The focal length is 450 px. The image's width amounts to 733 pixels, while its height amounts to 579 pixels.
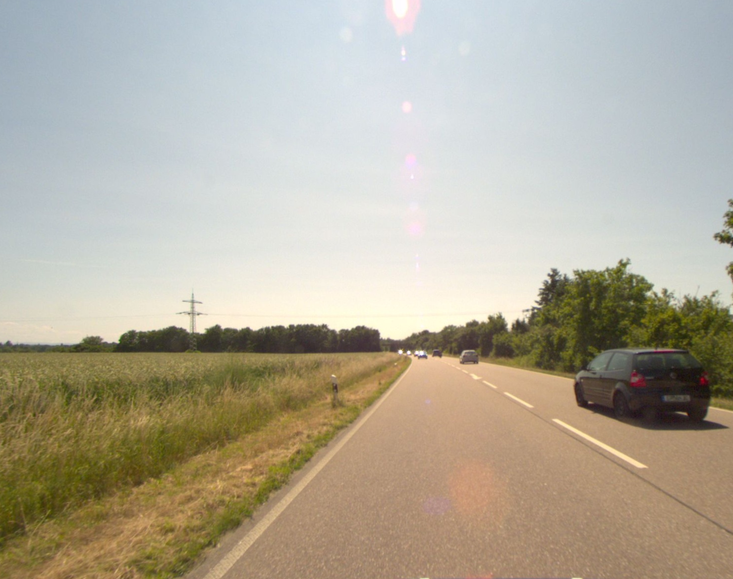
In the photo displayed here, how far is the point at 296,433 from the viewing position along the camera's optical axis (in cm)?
957

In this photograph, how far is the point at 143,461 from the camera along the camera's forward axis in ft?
21.5

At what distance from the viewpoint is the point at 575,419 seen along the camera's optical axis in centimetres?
912

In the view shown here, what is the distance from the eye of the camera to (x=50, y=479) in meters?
5.19

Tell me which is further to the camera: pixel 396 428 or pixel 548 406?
pixel 548 406

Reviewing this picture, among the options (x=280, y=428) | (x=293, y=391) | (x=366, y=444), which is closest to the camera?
(x=366, y=444)

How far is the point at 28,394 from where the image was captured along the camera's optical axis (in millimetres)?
7796

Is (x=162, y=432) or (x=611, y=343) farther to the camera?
(x=611, y=343)

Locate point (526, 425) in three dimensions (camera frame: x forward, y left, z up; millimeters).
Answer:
(8776, -3377, -2827)

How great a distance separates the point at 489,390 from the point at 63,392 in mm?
12879

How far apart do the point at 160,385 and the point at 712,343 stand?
16198 mm

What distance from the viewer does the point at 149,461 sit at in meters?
6.75

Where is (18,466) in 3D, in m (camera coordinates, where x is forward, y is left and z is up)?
(5.00, 3.56, -1.88)

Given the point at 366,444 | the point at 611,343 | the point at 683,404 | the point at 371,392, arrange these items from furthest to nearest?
1. the point at 611,343
2. the point at 371,392
3. the point at 366,444
4. the point at 683,404

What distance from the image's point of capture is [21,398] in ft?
22.7

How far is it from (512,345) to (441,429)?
55779 millimetres

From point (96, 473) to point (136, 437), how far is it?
920 millimetres

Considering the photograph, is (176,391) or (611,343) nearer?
(176,391)

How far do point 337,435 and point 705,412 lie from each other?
6.25 metres

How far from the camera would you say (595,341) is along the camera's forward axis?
22.6 metres

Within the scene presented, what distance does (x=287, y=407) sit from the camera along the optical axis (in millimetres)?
13480

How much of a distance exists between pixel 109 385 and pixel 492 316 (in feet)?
226

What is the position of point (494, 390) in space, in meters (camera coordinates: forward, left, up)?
(16.36, -4.96, -3.84)
